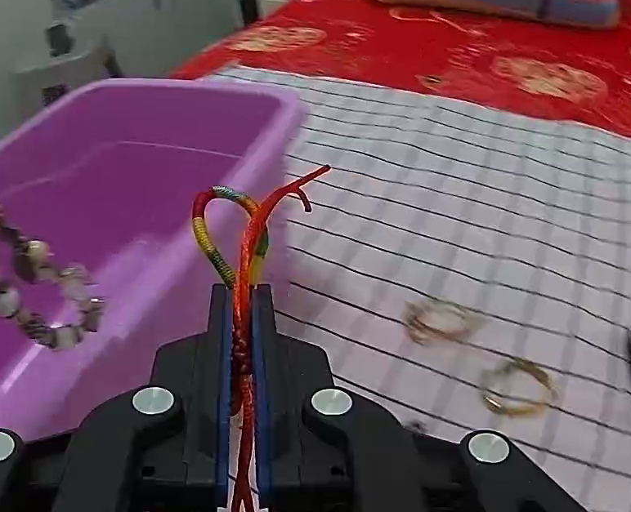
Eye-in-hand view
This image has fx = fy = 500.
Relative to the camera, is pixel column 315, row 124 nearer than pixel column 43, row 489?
No.
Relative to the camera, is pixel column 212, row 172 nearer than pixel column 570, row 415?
No.
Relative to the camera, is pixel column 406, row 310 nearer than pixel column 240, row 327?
No.
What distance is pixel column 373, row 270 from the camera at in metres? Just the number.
0.496
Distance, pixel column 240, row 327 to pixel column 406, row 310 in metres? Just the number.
0.360
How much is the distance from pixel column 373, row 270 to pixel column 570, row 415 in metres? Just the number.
0.238
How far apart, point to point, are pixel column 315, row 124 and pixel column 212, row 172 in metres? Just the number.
0.292
